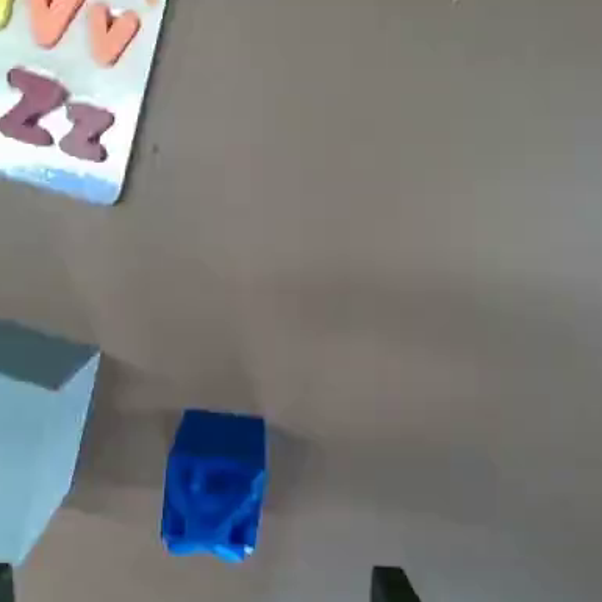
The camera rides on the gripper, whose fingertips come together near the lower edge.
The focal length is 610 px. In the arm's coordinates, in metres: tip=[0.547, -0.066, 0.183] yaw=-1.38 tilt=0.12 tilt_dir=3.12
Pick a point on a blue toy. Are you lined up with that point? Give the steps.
Blue toy: pixel (216, 482)
Spot straight below the gripper: (226, 387)
Error right in the picture: about -0.002 m
Error up in the picture: about -0.025 m
Picture right, in the arm's axes = (cos(yaw), sin(yaw)) = (cos(-1.38), sin(-1.38)) = (0.190, -0.982)
Picture up, in the arm's axes = (-sin(yaw), cos(yaw)) = (0.982, 0.190)
Move = error right * picture right + error up * picture up = -0.002 * (0.190, -0.982) + (-0.025) * (0.982, 0.190) = (-0.025, -0.003) m
Goal = tip + move = (0.547, -0.066) + (-0.025, -0.003) = (0.522, -0.069) m
Distance to move = sqrt((-0.025)^2 + (-0.003)^2) = 0.025 m
Lined up (within 0.02 m)? 0.025 >= 0.02, so no
